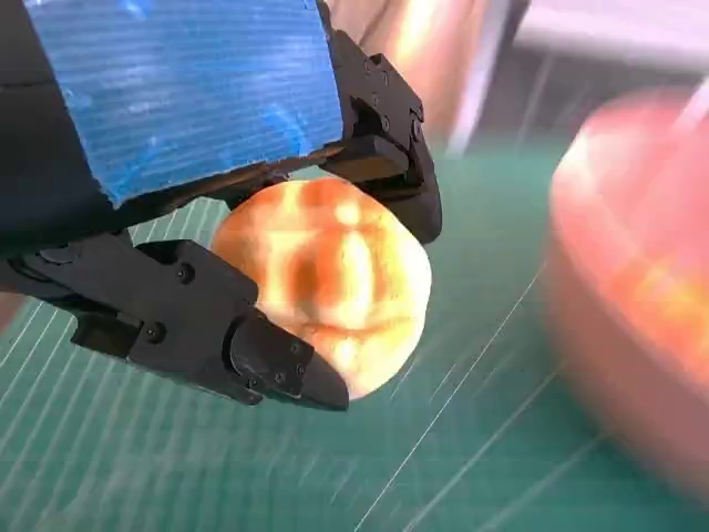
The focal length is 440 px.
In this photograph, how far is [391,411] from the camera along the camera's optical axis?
20.0 centimetres

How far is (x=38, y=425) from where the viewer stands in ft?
0.600

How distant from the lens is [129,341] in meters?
0.074

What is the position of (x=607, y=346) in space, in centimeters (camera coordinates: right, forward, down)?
(8.7, 14.8, 2.7)

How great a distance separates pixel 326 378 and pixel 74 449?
136 mm

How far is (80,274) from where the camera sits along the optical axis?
0.067 meters

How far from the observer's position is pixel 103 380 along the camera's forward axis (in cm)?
20.0

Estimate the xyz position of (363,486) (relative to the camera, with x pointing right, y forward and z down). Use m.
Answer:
(0.004, 0.176, 0.088)

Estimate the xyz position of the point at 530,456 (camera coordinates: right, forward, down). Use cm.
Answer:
(7.8, 19.0, 8.2)

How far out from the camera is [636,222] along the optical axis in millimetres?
239

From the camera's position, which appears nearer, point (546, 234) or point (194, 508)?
point (194, 508)

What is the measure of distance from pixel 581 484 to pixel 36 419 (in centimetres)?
23.4

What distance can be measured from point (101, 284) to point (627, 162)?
0.248m

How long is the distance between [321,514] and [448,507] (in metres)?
0.050

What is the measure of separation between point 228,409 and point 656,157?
0.253 metres

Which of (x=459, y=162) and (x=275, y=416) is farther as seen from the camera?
(x=459, y=162)

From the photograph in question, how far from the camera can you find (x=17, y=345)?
20.9cm

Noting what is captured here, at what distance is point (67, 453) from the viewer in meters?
0.176

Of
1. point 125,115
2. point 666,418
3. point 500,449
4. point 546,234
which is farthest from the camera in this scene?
point 546,234

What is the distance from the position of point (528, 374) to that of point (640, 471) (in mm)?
60

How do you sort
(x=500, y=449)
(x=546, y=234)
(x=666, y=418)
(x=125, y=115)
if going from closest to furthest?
1. (x=125, y=115)
2. (x=666, y=418)
3. (x=500, y=449)
4. (x=546, y=234)

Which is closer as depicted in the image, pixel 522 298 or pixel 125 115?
pixel 125 115

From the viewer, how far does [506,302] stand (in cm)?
25.5
